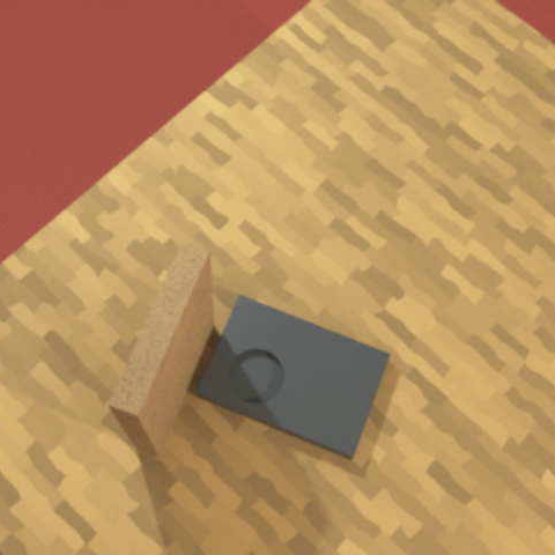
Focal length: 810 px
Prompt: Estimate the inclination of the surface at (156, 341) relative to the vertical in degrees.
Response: 90

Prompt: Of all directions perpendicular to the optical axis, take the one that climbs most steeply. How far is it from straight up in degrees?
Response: 69

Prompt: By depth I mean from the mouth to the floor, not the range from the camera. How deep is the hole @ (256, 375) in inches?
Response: 0.3

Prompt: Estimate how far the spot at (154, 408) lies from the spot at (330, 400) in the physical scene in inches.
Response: 6.4

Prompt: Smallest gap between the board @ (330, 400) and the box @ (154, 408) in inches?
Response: 0.3

